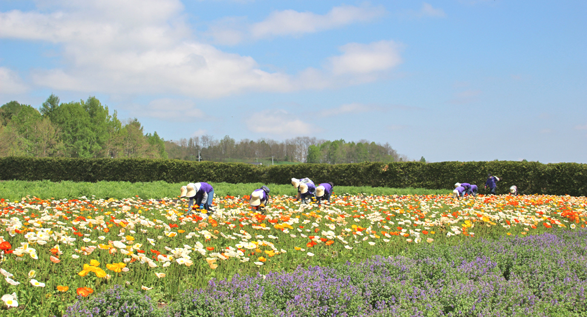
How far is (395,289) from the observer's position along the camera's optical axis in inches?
132

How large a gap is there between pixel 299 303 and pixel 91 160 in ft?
80.8

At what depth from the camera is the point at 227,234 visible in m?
5.45

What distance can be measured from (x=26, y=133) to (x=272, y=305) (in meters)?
52.0

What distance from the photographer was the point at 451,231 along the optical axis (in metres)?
6.24

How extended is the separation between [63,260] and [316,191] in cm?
637

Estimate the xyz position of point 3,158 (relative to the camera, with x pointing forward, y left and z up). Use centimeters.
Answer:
(2562, 2044, 0)

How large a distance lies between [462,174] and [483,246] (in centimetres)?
1444

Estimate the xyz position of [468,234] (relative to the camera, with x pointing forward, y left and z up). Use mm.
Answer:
(5863, -2820, -1232)

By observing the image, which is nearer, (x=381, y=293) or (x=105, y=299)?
(x=105, y=299)

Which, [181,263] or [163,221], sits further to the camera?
[163,221]

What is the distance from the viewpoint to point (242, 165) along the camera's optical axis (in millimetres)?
21484

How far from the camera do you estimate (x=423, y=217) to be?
7.67 metres

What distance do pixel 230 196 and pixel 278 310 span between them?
367 inches

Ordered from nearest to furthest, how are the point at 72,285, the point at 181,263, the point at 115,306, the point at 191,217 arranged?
the point at 115,306, the point at 72,285, the point at 181,263, the point at 191,217

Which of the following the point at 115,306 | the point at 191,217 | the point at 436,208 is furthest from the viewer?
the point at 436,208

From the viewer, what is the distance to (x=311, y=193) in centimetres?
1002

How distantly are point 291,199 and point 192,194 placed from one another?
3739 millimetres

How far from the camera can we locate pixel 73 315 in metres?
2.50

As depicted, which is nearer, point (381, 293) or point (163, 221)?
point (381, 293)

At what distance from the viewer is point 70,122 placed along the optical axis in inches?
1900

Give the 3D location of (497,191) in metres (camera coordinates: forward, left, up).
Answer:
(17.39, -9.78, -1.59)

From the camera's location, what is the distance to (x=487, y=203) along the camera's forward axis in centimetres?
950
